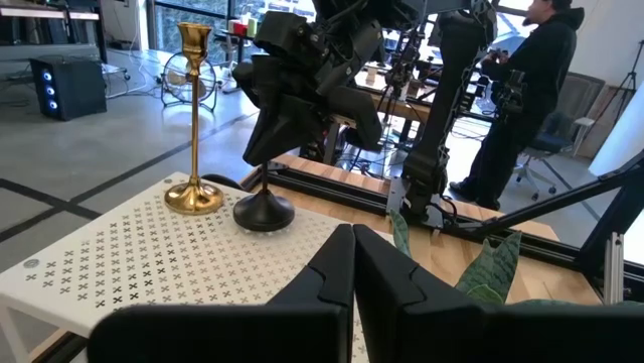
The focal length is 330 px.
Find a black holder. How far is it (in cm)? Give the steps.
Position in the image: (265, 211)
Endpoints: (254, 194), (291, 219)
Span in pixels = √((291 − 254)² + (219 − 194)²) = 45 px
Actual span ≈ 5.3 cm
Distance from the camera = focal length × actual span ÷ span in pixels = 330 × 5.3 ÷ 45 = 38.9 cm
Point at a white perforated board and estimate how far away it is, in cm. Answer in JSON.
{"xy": [148, 255], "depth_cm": 30.6}
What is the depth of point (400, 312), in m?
0.058
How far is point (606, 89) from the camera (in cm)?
370.3
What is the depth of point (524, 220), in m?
0.687
